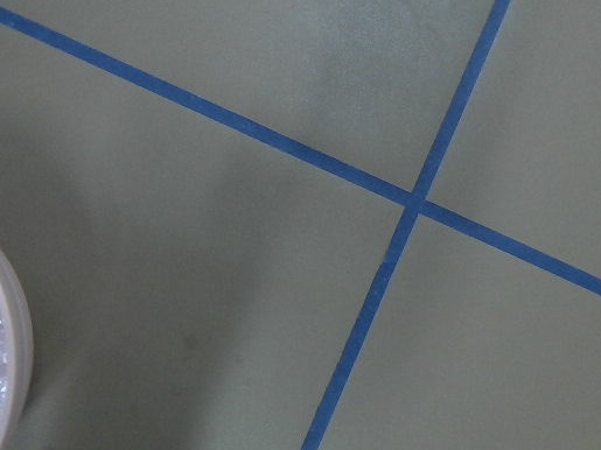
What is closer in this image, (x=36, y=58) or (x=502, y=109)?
(x=36, y=58)

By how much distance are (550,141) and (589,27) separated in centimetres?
8.7

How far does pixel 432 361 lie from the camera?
1.161ft

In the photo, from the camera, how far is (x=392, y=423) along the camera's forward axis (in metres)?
0.35

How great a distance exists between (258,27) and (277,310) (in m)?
0.19

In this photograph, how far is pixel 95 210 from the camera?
33.9 cm

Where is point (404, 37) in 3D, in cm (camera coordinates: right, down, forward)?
(7.0, -12.7, 36.4)

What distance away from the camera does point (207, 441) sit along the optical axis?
0.34 m

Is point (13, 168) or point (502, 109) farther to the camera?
point (502, 109)

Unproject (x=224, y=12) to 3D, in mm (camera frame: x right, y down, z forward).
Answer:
(-51, -142, 354)

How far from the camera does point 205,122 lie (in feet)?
1.15

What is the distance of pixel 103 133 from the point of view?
342 millimetres

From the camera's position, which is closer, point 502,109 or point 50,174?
point 50,174

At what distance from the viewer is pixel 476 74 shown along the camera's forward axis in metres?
0.37

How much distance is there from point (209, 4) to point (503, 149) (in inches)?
8.66

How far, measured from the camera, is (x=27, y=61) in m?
0.34

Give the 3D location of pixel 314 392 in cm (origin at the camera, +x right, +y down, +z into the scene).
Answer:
(0.9, 10.6, 34.6)

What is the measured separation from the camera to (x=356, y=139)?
0.36 meters

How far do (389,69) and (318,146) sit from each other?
0.236ft

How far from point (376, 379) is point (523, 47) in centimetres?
24.5

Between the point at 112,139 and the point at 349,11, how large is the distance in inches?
7.08
